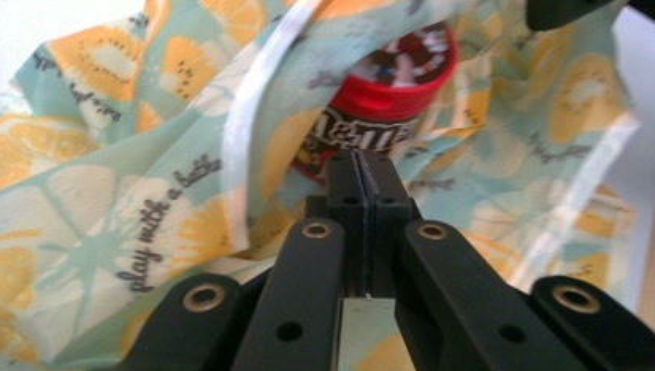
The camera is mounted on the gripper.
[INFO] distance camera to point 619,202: 19.8 cm.
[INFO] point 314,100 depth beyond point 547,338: 6.0 cm.
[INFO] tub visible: True.
